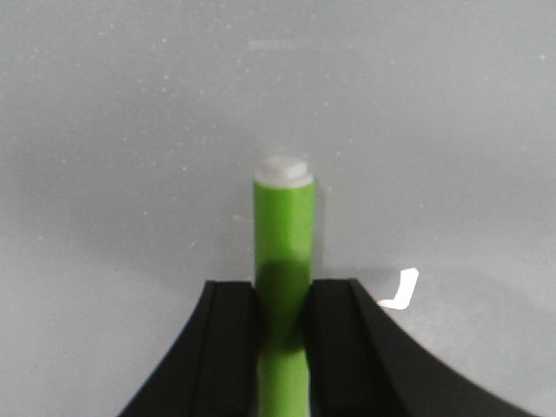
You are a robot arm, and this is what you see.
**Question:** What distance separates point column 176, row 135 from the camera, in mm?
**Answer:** Its depth is about 119 millimeters.

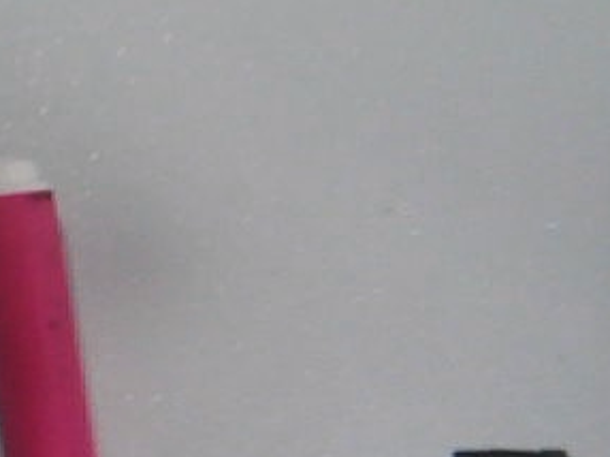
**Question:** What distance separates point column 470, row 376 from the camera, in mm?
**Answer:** Its depth is about 195 millimeters.

